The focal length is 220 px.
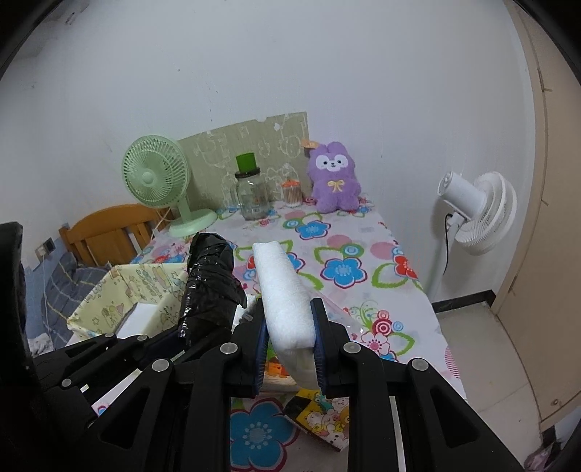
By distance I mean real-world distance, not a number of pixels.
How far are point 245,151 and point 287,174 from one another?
15.9 centimetres

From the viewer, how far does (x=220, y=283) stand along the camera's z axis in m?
0.147

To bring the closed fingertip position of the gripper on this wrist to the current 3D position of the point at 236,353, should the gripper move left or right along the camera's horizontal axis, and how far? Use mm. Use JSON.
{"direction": "left", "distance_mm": 20}

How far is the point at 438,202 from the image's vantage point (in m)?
0.700

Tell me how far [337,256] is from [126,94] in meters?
0.947

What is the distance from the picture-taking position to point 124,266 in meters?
0.328

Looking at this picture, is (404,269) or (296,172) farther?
(296,172)

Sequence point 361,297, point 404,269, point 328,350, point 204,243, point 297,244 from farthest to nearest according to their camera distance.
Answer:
1. point 297,244
2. point 404,269
3. point 361,297
4. point 204,243
5. point 328,350

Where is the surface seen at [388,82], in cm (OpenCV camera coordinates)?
(31.3, -52.2, 50.6)

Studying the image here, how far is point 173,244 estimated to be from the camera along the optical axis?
1.972ft

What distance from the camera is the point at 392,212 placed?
74.3 centimetres

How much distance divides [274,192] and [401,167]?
1.468ft

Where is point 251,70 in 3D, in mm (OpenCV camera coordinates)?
(-113, -551, 521)

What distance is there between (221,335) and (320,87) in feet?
2.286

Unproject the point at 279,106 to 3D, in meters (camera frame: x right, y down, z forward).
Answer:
(-0.029, -0.436, 0.588)

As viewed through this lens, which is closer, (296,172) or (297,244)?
(297,244)

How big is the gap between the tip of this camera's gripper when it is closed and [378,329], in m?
0.196

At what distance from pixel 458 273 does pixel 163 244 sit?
4.187 feet

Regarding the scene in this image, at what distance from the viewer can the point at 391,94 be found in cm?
52.6

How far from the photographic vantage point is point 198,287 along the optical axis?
0.443 feet

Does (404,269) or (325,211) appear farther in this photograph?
(325,211)

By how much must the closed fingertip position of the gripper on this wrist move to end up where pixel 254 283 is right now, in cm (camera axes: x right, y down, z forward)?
(-6.3, 2.5, 26.7)

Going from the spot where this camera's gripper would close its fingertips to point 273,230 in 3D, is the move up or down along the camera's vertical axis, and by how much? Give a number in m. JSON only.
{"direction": "up", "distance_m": 0.083}

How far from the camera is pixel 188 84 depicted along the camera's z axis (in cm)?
54.0

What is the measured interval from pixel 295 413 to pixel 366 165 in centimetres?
70.0

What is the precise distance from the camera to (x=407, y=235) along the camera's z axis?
0.786 meters

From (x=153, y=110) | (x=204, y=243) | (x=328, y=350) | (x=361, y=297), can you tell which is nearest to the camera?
(x=328, y=350)
